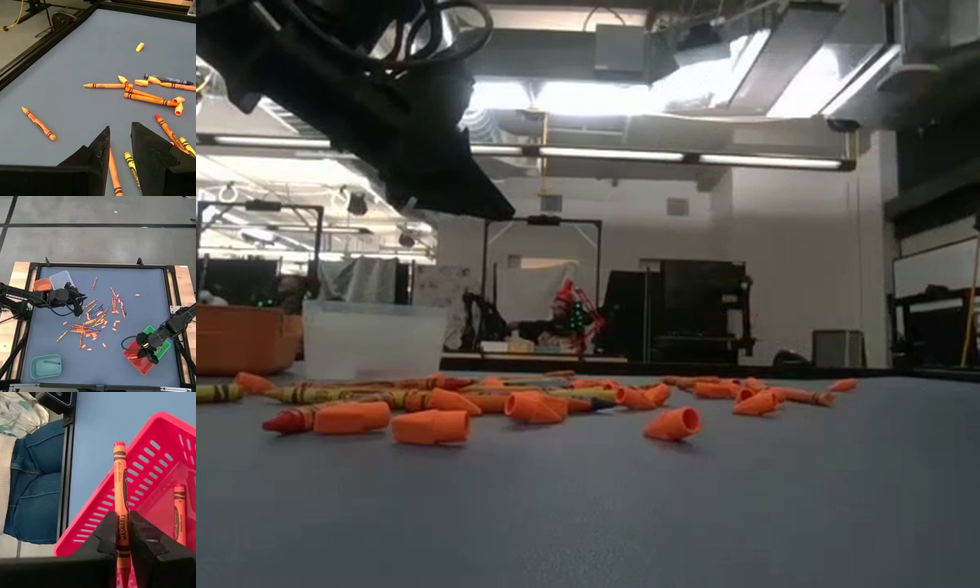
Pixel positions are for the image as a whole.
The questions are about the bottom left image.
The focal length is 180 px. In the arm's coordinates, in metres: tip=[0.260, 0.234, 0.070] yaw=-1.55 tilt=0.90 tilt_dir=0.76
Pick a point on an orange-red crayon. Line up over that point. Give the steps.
Orange-red crayon: pixel (121, 485)
Going straight down, the gripper lands at: (168, 524)
Offset right in the image ≈ 0.005 m (as if seen from straight overhead; perspective puts the point's pixel left of the landing spot)
Offset up in the image ≈ 0.019 m
Image right, in the arm's axes = (cos(yaw), sin(yaw)) = (cos(-1.55), sin(-1.55)) = (0.021, -1.000)
Image up, in the arm's axes = (-sin(yaw), cos(yaw)) = (1.000, 0.021)
Move = offset right · image right + offset up · image up = 0.005 · (0.021, -1.000) + 0.019 · (1.000, 0.021) = (0.019, -0.005) m
Goal = tip + move = (0.260, 0.234) + (0.019, -0.005) = (0.279, 0.229) m
Length of the move = √(0.019² + (-0.005)²) = 0.01965 m
Lined up before the move (within 0.02 m)? 0.01965 < 0.02, so yes
